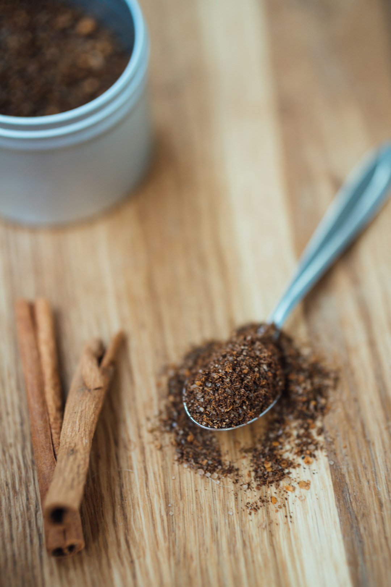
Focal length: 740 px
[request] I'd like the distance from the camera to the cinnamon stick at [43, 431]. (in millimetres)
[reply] Around 222 millimetres.
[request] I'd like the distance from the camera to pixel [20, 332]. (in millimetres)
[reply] Around 238 millimetres.
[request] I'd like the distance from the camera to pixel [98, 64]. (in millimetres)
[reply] Around 253 millimetres.
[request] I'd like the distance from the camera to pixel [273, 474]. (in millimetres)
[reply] Around 217 millimetres.
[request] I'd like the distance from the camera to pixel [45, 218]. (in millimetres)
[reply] Around 255 millimetres.
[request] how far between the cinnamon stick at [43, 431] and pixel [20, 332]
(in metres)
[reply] Approximately 0.035 metres.
